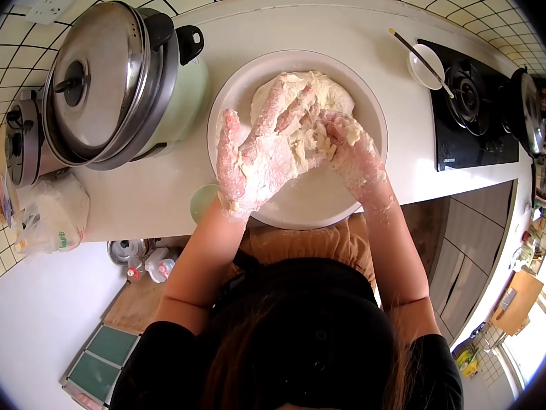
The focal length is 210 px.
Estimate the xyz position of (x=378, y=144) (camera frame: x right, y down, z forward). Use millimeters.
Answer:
(211, -118, 367)

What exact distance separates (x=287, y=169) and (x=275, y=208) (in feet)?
0.644

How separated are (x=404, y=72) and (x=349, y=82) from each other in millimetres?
235

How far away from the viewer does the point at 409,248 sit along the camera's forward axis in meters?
0.260

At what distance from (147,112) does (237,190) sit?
0.177 metres

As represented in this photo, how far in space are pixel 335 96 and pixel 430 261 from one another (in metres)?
1.707

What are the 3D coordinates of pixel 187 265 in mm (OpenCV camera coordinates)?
(-122, 87, 275)

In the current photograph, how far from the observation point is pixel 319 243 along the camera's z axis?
0.367 metres

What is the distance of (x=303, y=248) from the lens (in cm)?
36.5

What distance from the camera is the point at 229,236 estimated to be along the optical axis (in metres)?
0.270

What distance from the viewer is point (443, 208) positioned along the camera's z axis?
115.8cm

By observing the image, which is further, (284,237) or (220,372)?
(284,237)

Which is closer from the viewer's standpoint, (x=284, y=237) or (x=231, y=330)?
(x=231, y=330)

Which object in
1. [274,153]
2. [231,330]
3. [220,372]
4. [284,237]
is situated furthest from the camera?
[284,237]

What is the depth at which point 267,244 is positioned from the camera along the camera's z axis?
382 mm

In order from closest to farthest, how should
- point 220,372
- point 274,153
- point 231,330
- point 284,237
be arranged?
1. point 220,372
2. point 231,330
3. point 274,153
4. point 284,237

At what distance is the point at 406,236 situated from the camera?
25.7cm

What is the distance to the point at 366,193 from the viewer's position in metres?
0.254

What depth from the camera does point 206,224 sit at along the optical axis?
26.7 cm

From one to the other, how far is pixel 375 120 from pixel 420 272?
286 millimetres

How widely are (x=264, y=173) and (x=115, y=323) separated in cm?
132.3

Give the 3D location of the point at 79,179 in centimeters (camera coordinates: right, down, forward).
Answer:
(-66.0, -8.7, 48.7)
